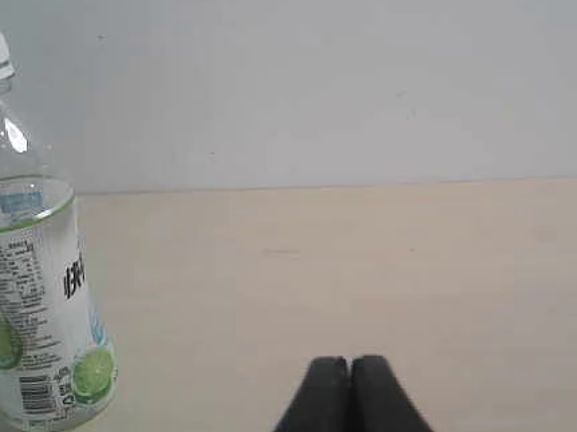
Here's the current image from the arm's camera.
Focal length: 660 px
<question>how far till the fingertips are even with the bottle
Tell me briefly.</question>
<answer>About 20.4 cm, forward only.</answer>
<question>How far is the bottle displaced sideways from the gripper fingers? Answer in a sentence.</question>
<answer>It comes to 15.8 cm to the left.</answer>
